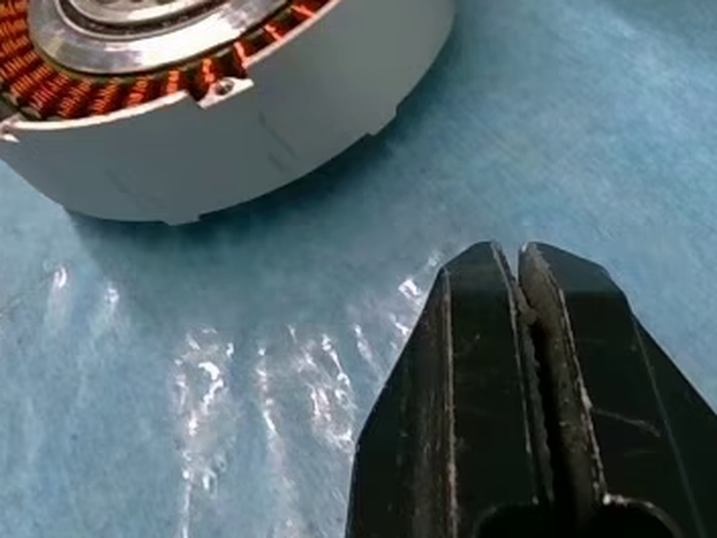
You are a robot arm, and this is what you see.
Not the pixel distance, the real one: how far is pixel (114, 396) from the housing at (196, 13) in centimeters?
Around 6 centimeters.
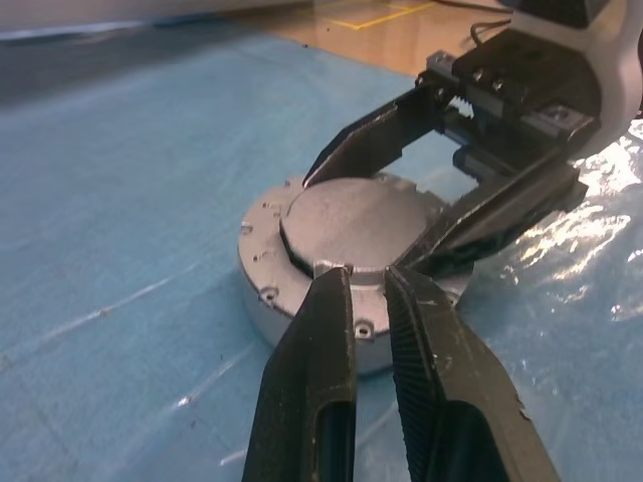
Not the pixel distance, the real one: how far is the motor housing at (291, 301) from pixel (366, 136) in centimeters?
Around 9 centimeters.
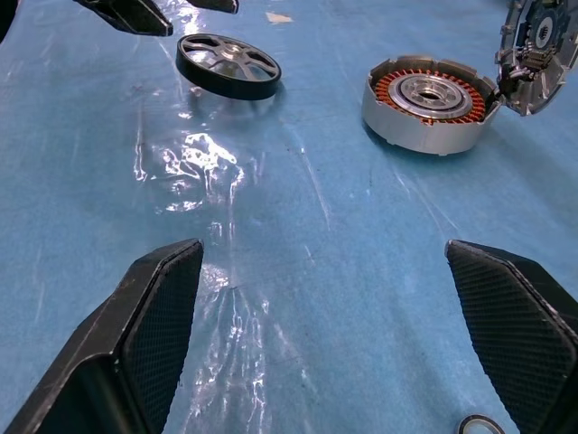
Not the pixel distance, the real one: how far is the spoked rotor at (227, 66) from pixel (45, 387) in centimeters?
Around 25 centimeters.
